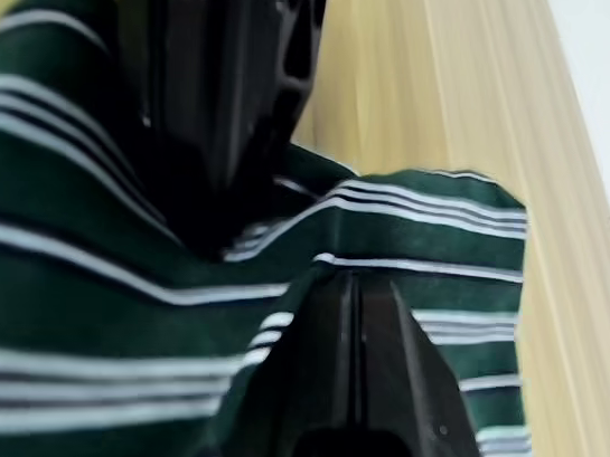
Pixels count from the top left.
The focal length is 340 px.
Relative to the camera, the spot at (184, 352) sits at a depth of 3.1 inches.
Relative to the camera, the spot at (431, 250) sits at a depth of 4.6 inches.
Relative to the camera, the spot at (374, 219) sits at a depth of 4.3 inches.
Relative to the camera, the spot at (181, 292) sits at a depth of 3.1 inches.
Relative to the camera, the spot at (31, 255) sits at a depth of 2.7 inches.
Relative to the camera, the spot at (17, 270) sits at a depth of 2.6 inches.
